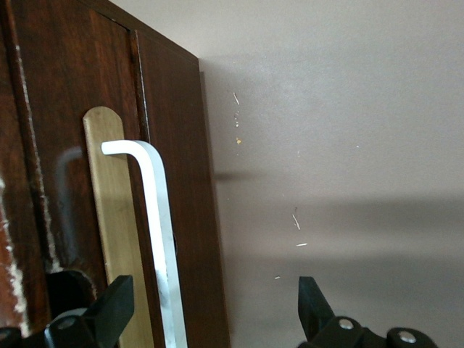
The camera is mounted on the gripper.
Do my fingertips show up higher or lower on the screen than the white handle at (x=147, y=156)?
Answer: Lower
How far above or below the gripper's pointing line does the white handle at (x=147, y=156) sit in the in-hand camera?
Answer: Up by 7.4 cm
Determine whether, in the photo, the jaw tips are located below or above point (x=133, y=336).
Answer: Above
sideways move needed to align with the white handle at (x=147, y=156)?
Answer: Left by 3.7 cm
